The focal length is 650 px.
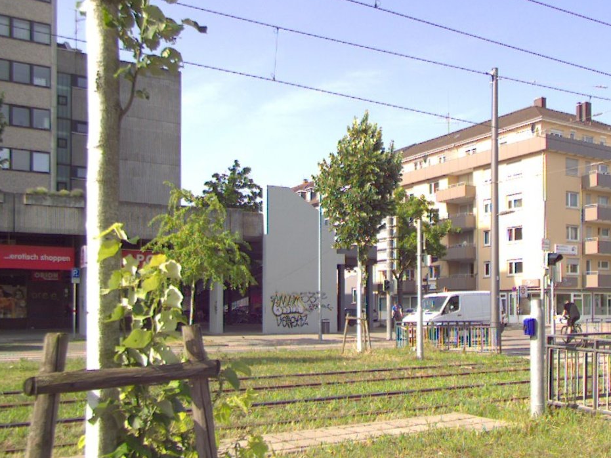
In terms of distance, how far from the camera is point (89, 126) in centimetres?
241

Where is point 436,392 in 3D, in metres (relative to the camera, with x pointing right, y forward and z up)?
(1.99, 9.64, -2.38)

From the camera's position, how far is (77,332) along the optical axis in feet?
7.73

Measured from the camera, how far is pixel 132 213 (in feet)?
109

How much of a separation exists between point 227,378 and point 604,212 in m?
51.7

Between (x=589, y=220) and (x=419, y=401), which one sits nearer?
(x=419, y=401)

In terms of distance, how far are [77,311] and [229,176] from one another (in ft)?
144

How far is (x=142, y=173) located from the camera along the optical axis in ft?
180

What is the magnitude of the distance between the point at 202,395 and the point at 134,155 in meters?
47.6

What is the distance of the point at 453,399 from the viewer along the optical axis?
8.54 metres

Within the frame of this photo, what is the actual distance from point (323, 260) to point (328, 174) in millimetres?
21228

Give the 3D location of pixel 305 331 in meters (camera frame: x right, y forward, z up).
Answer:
(0.03, 34.79, -5.36)

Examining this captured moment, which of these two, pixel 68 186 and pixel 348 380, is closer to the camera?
pixel 68 186

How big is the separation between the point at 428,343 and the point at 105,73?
1863cm

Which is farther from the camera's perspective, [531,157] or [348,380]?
[531,157]

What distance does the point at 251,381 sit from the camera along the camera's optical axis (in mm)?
10896

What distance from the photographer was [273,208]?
3777 cm

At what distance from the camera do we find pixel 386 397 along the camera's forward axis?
908 cm

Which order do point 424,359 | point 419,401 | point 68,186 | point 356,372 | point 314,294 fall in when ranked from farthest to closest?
point 314,294, point 424,359, point 356,372, point 419,401, point 68,186

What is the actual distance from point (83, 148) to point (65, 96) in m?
0.19

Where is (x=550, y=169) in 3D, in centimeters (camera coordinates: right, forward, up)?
(2063, 5482, 472)

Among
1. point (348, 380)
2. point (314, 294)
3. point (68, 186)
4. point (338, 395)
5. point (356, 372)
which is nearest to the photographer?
point (68, 186)

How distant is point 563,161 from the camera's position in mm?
55930
